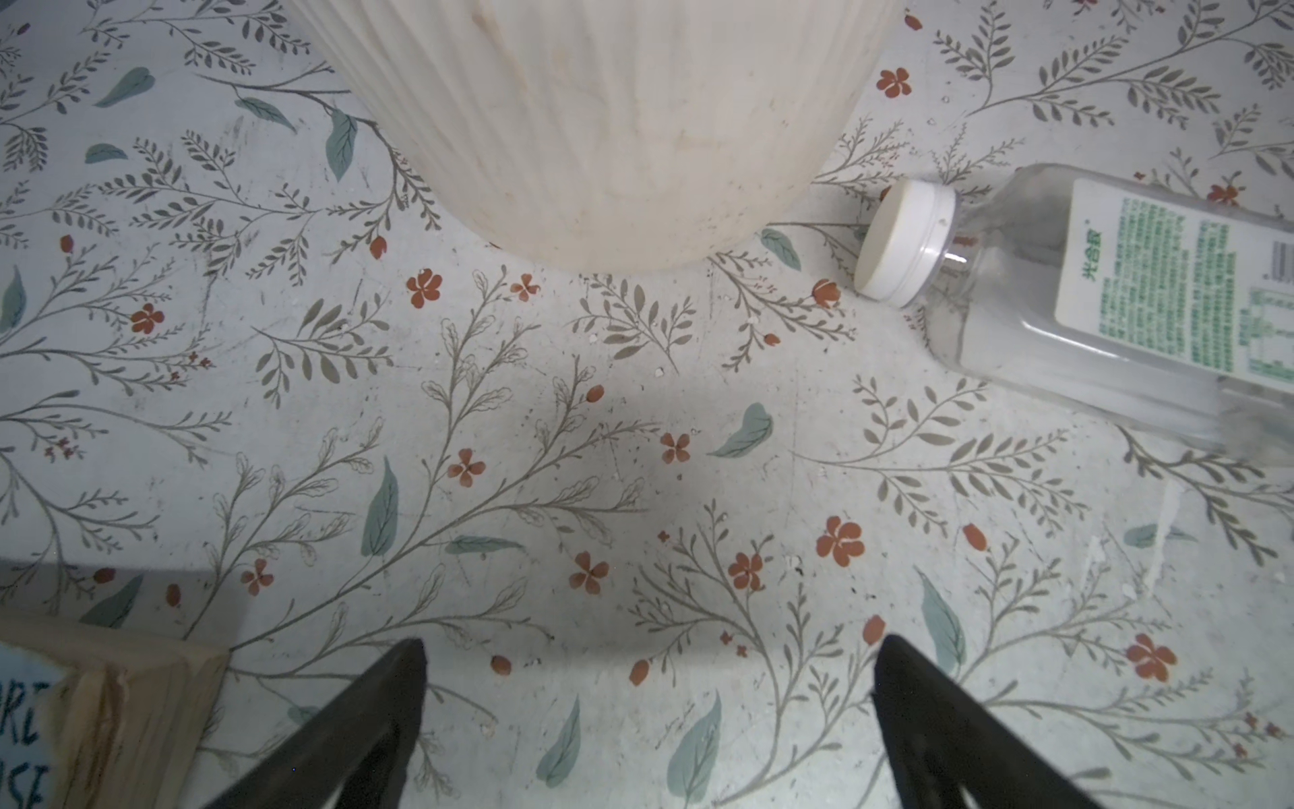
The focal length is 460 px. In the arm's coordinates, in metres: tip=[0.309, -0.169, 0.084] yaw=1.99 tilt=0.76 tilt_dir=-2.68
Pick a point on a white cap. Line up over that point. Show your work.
White cap: at (901, 243)
Going straight down, the gripper lands at: (653, 614)
Gap right in the picture ≈ 0.084 m
Gap up in the picture ≈ 0.113 m
Picture right, in the arm's axes = (cos(yaw), sin(yaw)) = (cos(1.99), sin(1.99)) = (-0.407, 0.913)
Picture up, in the arm's axes = (-sin(yaw), cos(yaw)) = (-0.913, -0.407)
Move = gap right × picture right + gap up × picture up = 0.084 × (-0.407, 0.913) + 0.113 × (-0.913, -0.407) = (-0.137, 0.031) m
New position = tip + move = (0.309, -0.169) + (-0.137, 0.031) = (0.172, -0.138) m
Length of the move = √((-0.137)² + 0.031²) = 0.140 m
Lined up to begin with (within 0.02 m)? 0.140 ≥ 0.02, so no
